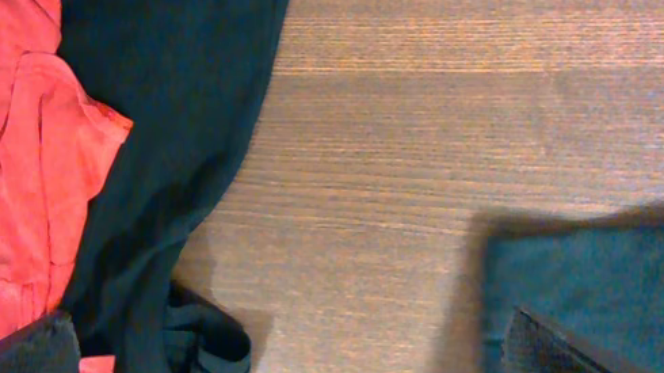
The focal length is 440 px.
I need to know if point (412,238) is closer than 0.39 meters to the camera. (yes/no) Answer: Yes.
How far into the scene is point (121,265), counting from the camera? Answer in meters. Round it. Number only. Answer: 0.28
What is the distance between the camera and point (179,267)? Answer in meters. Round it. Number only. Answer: 0.31
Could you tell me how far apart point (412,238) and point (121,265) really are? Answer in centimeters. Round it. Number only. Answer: 19
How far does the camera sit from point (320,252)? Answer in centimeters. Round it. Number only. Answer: 30
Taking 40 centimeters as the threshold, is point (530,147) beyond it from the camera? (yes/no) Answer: No.
